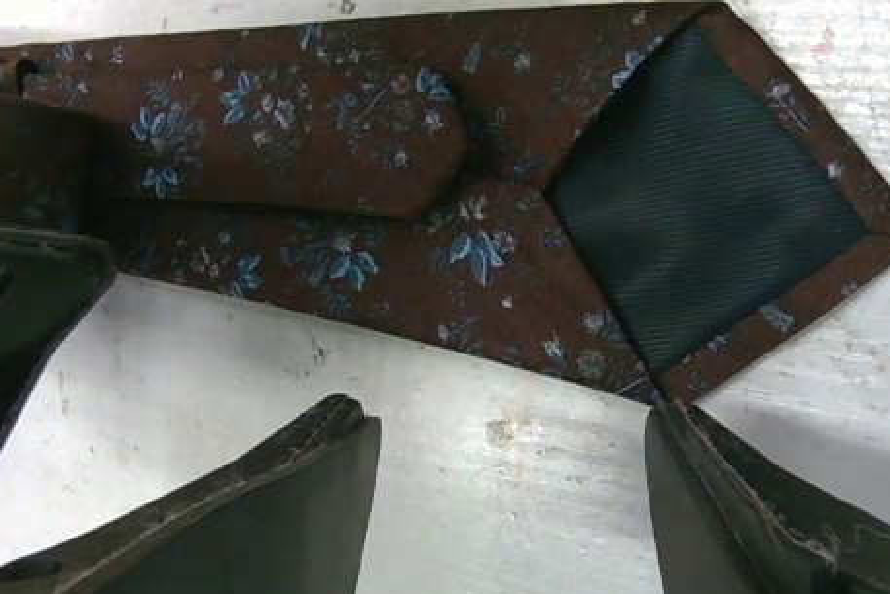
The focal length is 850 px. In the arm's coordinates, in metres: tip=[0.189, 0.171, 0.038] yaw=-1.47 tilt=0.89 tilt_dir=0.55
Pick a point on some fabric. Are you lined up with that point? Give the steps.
Fabric: pixel (556, 191)
Going straight down, the gripper lands at: (583, 381)
Error right in the image ≈ -0.006 m
Error up in the image ≈ 0.040 m
Image right, in the arm's axes = (cos(yaw), sin(yaw)) = (cos(-1.47), sin(-1.47)) = (0.101, -0.995)
Image up, in the arm's axes = (-sin(yaw), cos(yaw)) = (0.995, 0.101)
Move = error right × image right + error up × image up = -0.006 × (0.101, -0.995) + 0.040 × (0.995, 0.101) = (0.039, 0.010) m
Goal = tip + move = (0.189, 0.171) + (0.039, 0.010) = (0.228, 0.181) m
Distance to move = √(0.039² + 0.010²) = 0.040 m
Lined up (within 0.02 m)? 0.040 ≥ 0.02, so no
